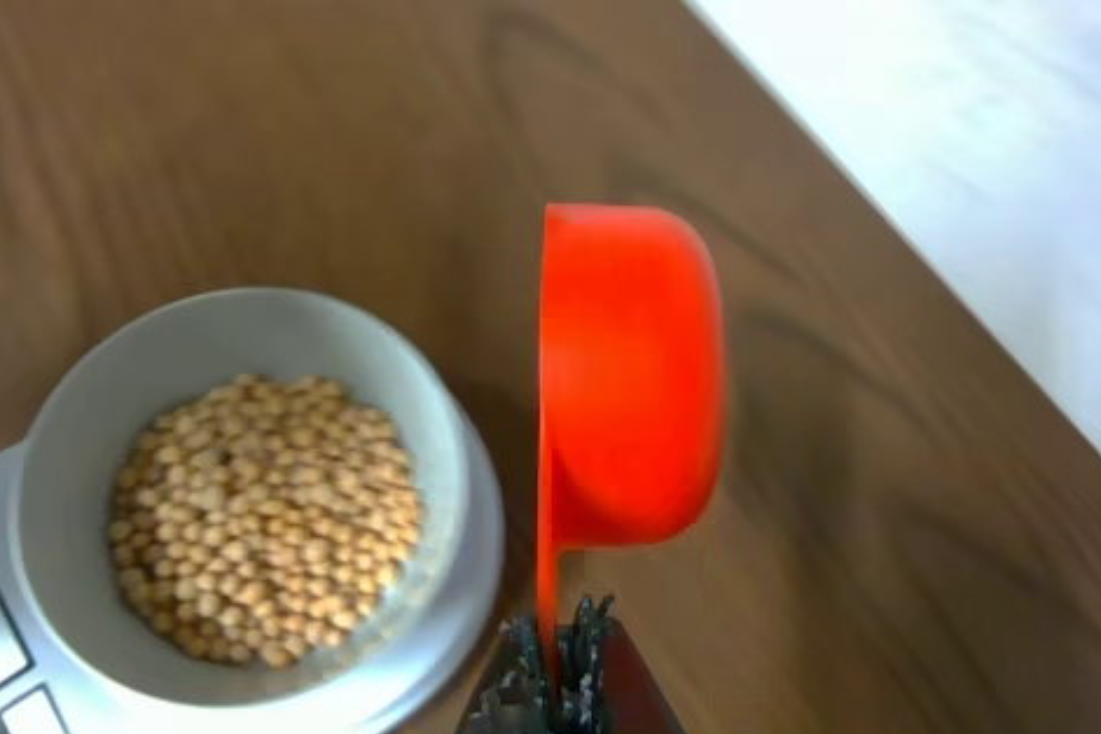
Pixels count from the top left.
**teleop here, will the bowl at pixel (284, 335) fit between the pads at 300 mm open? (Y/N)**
Y

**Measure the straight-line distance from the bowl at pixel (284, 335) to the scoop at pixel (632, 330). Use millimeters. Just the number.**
171

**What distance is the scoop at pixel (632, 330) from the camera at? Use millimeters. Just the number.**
99

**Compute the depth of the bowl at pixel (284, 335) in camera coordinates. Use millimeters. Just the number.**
242

